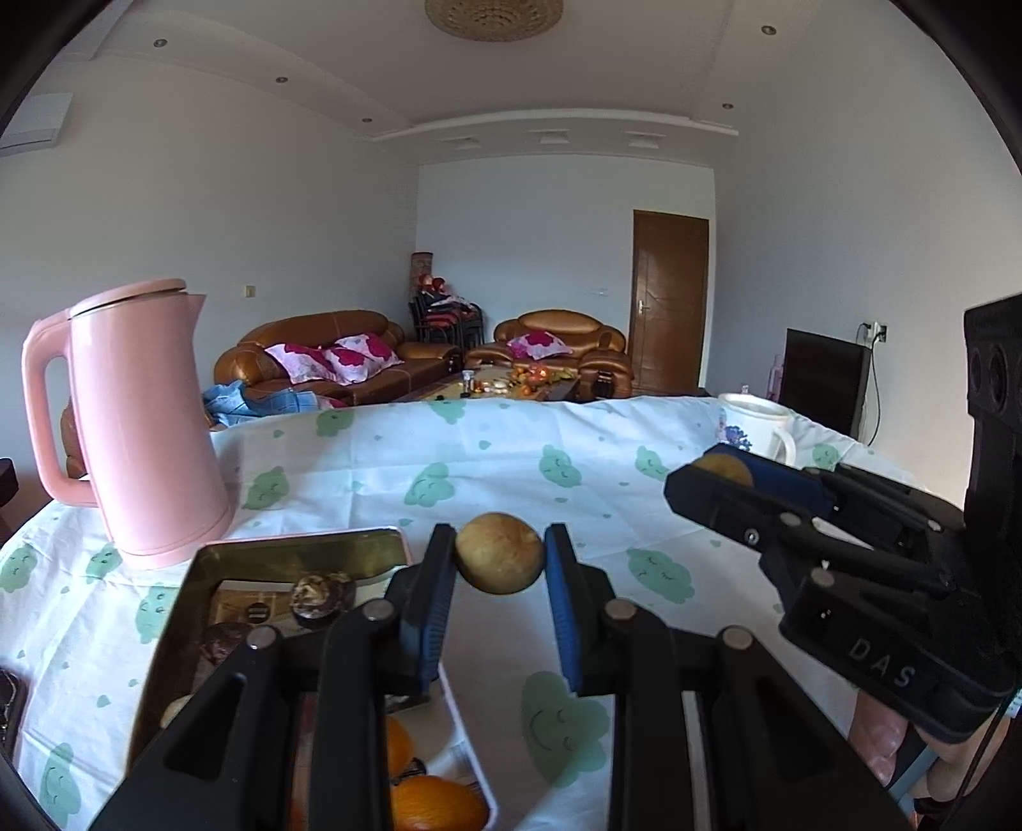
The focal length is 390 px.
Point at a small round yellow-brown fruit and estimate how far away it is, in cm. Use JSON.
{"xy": [498, 549], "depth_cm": 10.4}
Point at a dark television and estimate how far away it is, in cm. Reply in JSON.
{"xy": [824, 379], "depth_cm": 125.2}
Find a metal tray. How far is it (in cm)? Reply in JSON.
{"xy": [370, 555], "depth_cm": 24.3}
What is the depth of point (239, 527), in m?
0.29
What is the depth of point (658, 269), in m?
3.78
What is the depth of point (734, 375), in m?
3.14
